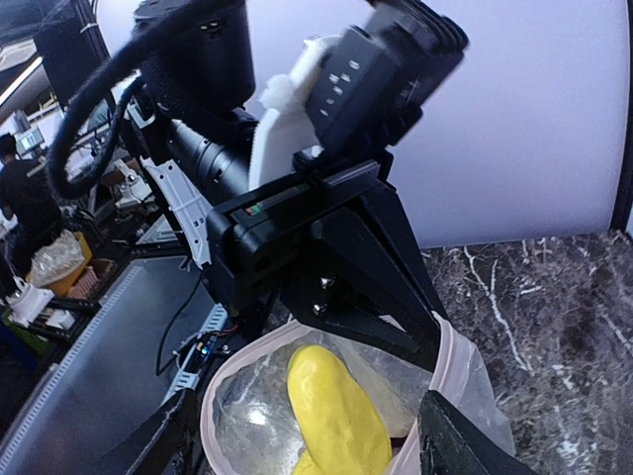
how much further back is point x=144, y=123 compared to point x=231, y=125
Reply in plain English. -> Something like 3.6cm.
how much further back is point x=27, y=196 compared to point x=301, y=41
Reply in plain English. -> Something like 148.9cm.
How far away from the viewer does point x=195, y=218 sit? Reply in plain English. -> The depth is 47.5cm.
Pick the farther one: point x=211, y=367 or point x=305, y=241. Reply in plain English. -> It would be point x=211, y=367.
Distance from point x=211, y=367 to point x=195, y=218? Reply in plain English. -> I'd say 25.3cm.
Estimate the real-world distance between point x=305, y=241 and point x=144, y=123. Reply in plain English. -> Best guess: 15.1cm.
